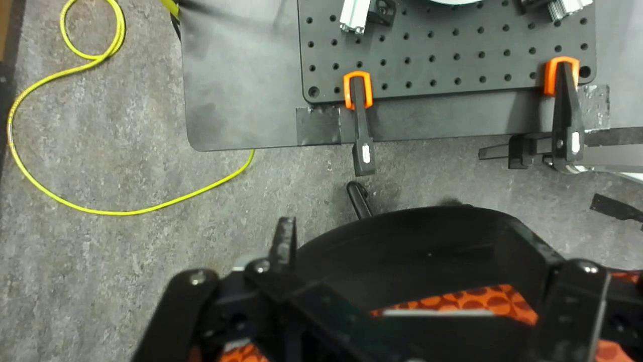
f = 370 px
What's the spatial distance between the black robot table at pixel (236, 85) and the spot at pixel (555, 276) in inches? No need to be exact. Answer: 15
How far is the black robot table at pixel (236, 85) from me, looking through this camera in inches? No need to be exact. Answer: 16
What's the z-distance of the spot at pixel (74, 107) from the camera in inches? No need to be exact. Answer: 47
